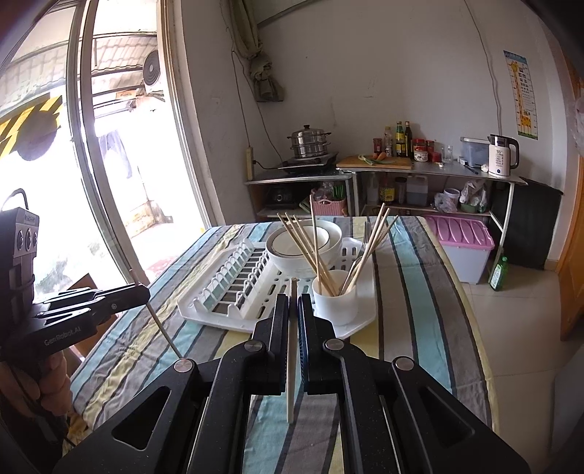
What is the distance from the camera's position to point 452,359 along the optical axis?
224mm

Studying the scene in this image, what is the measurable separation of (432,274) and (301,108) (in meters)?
1.61

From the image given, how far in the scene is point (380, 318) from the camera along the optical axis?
0.33 meters

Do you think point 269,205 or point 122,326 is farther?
point 269,205

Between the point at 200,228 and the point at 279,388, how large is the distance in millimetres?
1552

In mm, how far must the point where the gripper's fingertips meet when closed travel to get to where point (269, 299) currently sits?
294

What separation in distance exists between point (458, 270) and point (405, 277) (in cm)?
110.4

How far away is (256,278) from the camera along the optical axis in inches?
17.86

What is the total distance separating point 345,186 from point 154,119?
2584 mm

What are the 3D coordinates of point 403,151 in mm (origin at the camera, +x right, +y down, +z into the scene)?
(774, -643, 1307)

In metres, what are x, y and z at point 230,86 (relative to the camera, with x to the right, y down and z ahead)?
(-0.408, -1.077, 1.208)

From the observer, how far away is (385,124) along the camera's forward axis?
1317 mm

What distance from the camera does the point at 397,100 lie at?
1.19 metres

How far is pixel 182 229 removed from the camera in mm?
2676

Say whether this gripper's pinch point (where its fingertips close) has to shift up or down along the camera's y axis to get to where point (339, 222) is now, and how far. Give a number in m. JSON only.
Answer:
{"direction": "up", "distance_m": 0.101}

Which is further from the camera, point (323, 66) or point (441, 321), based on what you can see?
point (323, 66)

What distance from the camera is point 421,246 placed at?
0.47 m

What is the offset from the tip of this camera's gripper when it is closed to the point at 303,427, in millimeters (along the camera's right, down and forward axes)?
(15, 180, 72)

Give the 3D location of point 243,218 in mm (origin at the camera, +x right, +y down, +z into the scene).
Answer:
(-329, -184, 1544)

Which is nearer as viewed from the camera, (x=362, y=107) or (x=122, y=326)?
(x=122, y=326)

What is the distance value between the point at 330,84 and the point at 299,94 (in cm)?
26.2

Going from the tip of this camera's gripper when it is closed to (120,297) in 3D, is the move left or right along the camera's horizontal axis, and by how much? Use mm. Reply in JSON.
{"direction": "left", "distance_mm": 140}

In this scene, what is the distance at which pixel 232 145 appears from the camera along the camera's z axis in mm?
1338

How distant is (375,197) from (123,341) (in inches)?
62.29

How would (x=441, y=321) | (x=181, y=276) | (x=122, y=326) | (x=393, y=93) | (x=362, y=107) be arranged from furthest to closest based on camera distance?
(x=362, y=107) > (x=393, y=93) > (x=181, y=276) > (x=122, y=326) > (x=441, y=321)

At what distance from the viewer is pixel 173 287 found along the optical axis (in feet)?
1.67

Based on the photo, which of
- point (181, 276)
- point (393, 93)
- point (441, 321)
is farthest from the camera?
point (393, 93)
